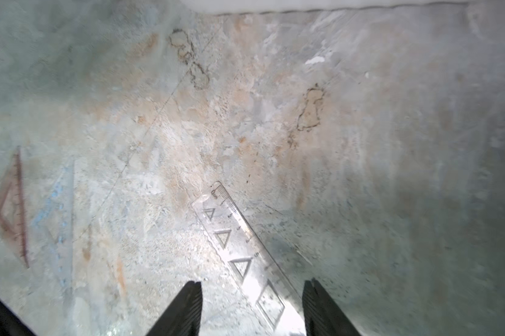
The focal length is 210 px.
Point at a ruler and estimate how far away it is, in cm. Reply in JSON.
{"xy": [264, 284], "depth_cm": 13.4}
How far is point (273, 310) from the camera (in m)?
0.13
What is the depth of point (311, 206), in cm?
12.8
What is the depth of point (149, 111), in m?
0.17
